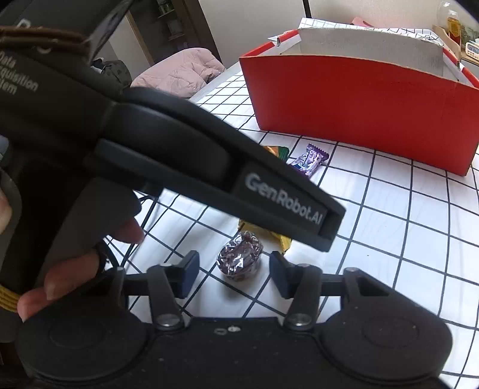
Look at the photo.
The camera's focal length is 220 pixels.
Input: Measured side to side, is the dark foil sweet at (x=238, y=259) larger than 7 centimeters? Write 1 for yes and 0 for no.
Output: 0
